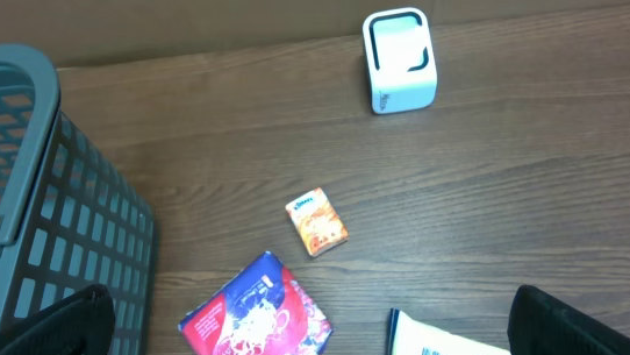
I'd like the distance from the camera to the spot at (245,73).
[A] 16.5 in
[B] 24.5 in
[B] 24.5 in
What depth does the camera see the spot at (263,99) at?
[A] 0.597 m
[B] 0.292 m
[A] 0.597 m
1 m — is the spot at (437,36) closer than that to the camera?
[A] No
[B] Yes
[B] Yes
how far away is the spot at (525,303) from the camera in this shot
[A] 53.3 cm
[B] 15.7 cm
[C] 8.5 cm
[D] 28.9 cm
[C] 8.5 cm
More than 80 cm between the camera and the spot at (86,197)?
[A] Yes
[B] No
[B] No
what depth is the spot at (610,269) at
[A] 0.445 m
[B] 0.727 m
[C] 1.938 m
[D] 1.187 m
[A] 0.445 m
